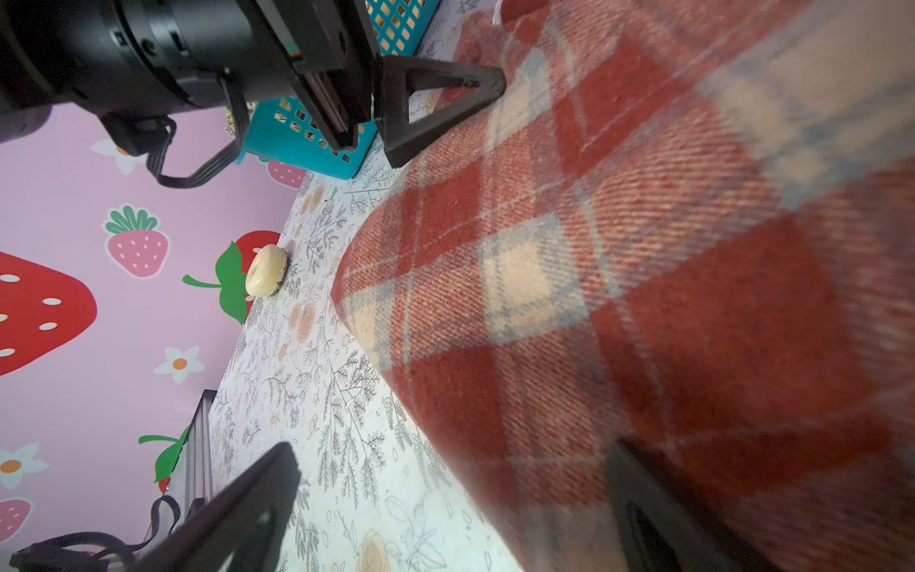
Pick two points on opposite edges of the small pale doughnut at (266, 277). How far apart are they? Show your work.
Real size ≈ 7.0 cm
Opposite edges: (256, 298), (278, 246)
Apparent size = √((278 − 256)² + (298 − 246)²) = 56 px
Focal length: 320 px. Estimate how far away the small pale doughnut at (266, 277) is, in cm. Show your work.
Depth = focal length × real size / apparent size = 320 × 7.0 / 56 = 40.0 cm
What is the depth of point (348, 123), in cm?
18.2
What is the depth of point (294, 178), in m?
0.576
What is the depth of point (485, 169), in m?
0.153
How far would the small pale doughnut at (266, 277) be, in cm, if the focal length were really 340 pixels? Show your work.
Depth = focal length × real size / apparent size = 340 × 7.0 / 56 = 42.5 cm
